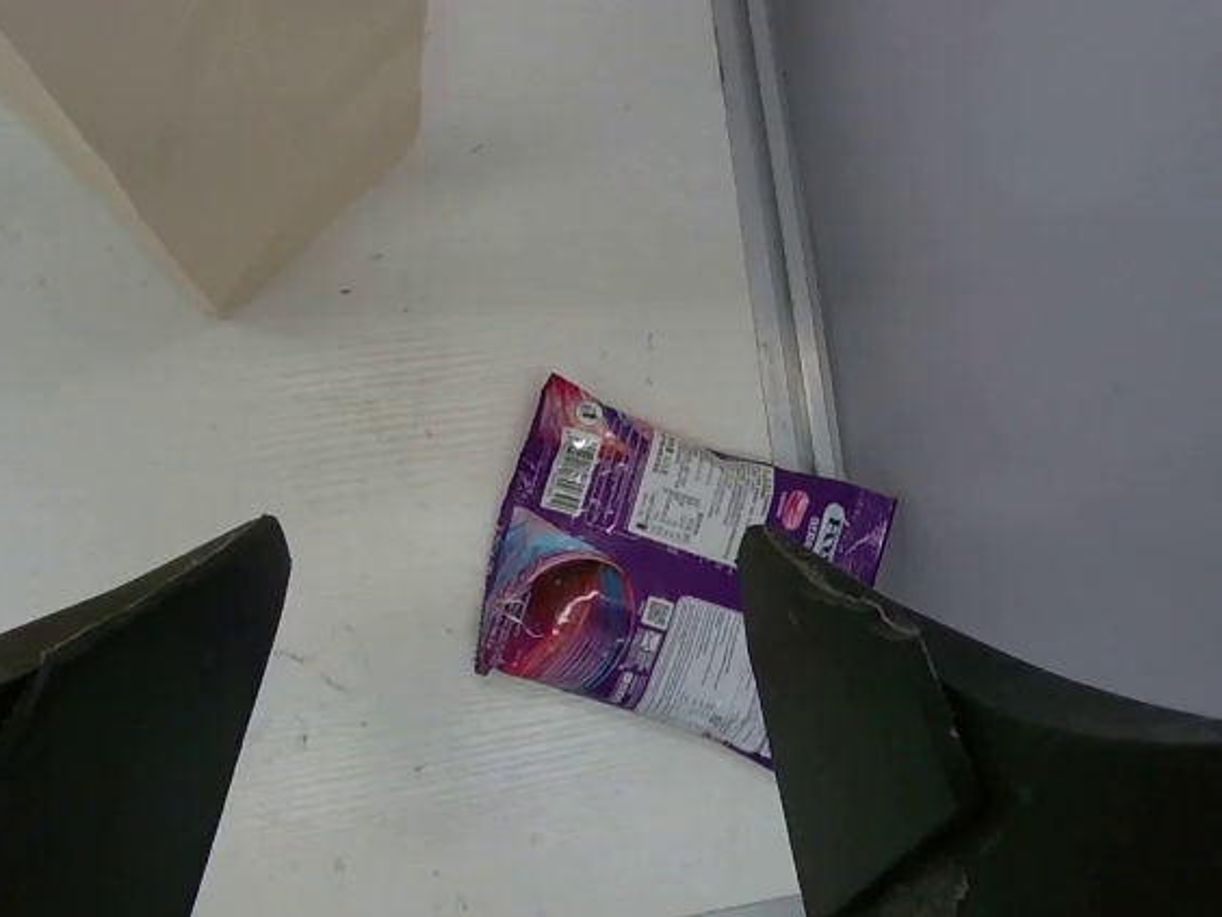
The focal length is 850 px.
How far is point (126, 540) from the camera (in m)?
0.359
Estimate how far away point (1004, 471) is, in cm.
34.5
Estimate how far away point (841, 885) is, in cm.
10.0
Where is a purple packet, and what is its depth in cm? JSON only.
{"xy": [666, 586], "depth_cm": 36.0}
